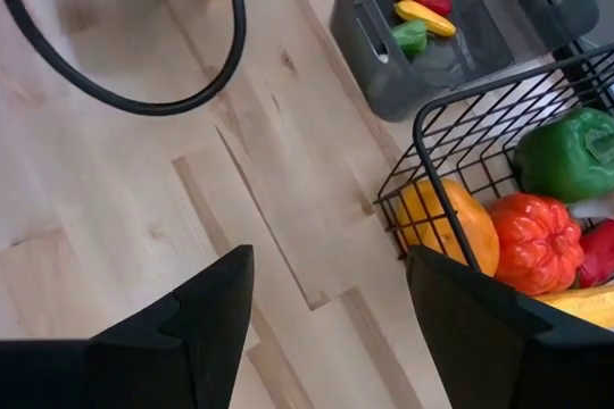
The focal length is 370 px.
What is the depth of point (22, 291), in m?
0.250
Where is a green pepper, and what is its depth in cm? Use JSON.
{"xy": [575, 153], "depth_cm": 28.2}
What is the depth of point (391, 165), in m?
0.329
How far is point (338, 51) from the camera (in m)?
0.342
